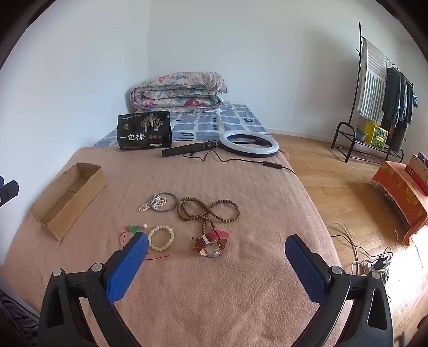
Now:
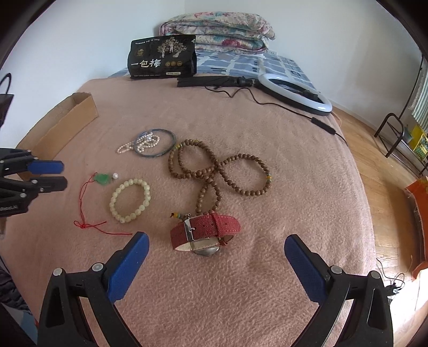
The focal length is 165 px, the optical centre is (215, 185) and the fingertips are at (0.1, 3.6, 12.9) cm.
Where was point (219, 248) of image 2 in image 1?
[221, 251]
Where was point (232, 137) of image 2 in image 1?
[211, 192]
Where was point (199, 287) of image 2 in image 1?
[216, 273]
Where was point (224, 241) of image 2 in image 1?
[222, 246]
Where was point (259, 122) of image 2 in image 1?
[226, 177]
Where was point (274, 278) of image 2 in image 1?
[255, 259]
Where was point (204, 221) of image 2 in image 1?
[212, 233]
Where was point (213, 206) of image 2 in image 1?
[212, 229]
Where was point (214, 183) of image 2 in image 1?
[209, 219]
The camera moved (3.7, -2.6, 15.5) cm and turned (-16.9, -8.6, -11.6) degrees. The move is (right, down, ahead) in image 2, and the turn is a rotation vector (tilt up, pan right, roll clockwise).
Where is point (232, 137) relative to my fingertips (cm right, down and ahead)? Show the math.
Same point in image 1: (211, 192)
Lens distortion: small
Corrected for the turn = (211, 192) rotated by (16.9, 8.6, 11.6) degrees = (240, 144)
Disparity in x = 240 - 232 = 8 px, too small to triangulate
Depth by eye ~ 26.4 cm
Right of the camera ~ 2.8 cm
Down from the camera ~ -7.9 cm
From the fingertips = (right, down, depth) - fingertips = (2.8, -7.9, 26.4) - (0.1, 3.6, 12.9) = (2.7, -11.5, 13.5) cm
Between the fingers? no
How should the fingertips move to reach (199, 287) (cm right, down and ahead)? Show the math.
Same point in image 1: (216, 273)
Lens distortion: large, but it has little effect on this depth
Corrected for the turn = (216, 273) rotated by (16.9, 8.6, 11.6) degrees = (228, 219)
Disparity in y = 219 - 287 = -68 px
Pixels from centre = 219 - 185 = 34 px
Depth = (focal length * move down - pixels from centre * move ahead) / disparity = (165 * (-2.6) - 34 * 15.5) / (-68) = (-429 - 527) / (-68) = -956 / (-68) = 14.1 cm
Right of the camera ~ -1.6 cm
Down from the camera ~ 10.2 cm
From the fingertips = (right, down, depth) - fingertips = (-1.6, 10.2, 14.1) - (0.1, 3.6, 12.9) = (-1.7, 6.6, 1.2) cm
Between the fingers? no
